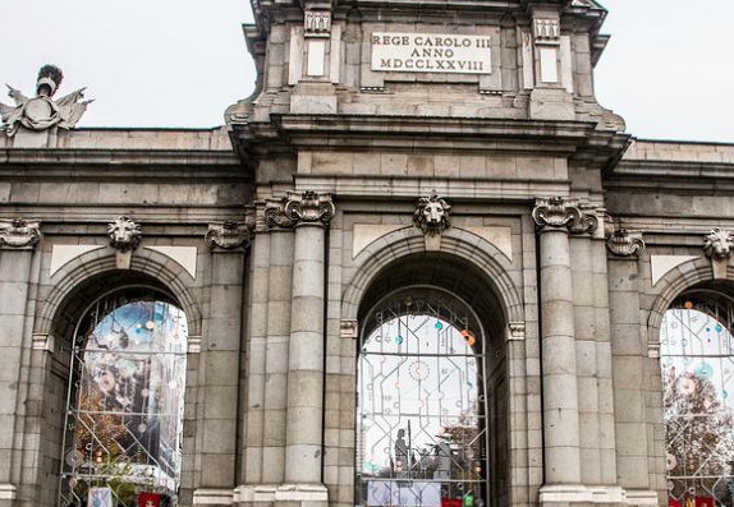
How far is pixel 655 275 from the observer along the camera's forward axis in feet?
88.3

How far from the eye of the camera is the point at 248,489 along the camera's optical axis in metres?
23.3

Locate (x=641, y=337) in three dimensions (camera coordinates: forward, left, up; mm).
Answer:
(26122, -6890, -2118)

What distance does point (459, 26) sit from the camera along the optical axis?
26521 millimetres

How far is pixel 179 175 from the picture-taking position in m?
27.1

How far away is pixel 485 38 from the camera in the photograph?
26453mm

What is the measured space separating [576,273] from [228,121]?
9.55 m

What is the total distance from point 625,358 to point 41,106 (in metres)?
16.3

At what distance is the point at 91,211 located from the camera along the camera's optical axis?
88.8 ft

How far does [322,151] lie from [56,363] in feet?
29.1

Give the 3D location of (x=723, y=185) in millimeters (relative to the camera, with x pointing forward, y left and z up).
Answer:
(27206, -9322, 1778)

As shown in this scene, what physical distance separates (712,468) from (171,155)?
16.2 metres

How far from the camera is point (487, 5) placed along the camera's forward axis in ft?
86.7

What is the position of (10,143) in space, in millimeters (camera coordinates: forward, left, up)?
(27615, 9153, 2825)

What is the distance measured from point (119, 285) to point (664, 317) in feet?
47.5

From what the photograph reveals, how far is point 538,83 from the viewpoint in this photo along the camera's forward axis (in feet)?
84.4

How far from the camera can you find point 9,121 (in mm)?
27804

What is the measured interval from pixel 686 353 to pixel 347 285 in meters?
9.99
